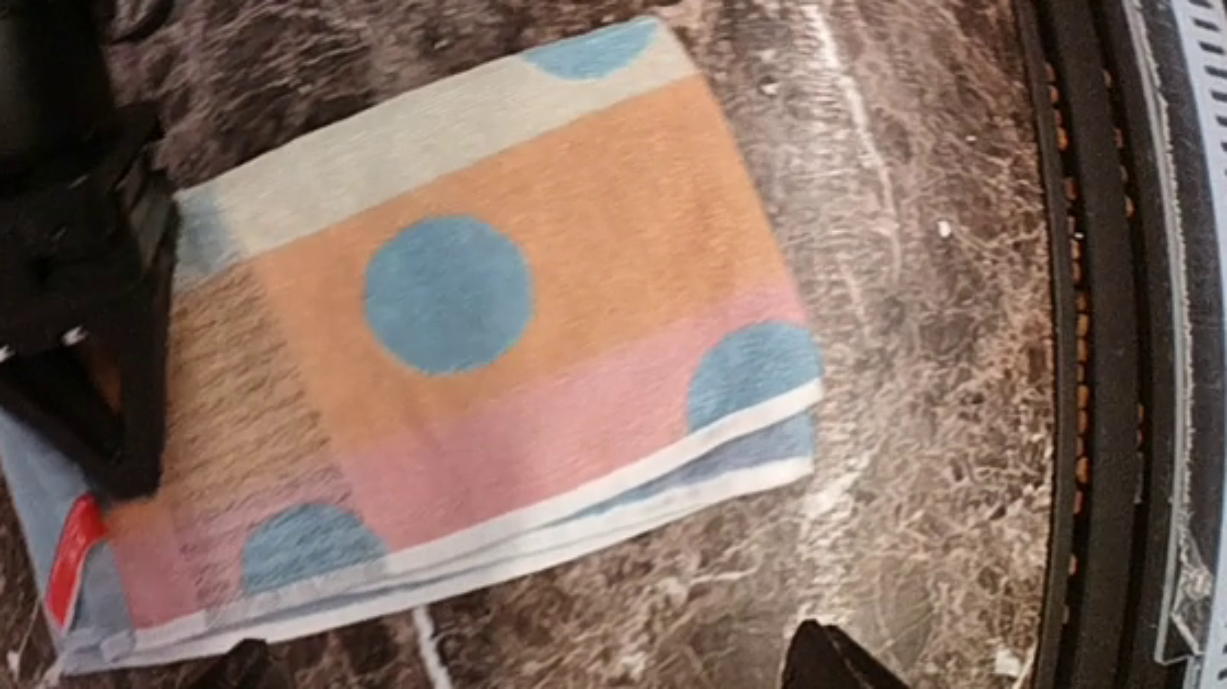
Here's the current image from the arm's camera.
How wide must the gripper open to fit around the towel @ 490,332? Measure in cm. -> 14.4
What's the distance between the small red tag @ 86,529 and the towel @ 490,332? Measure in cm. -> 13.8
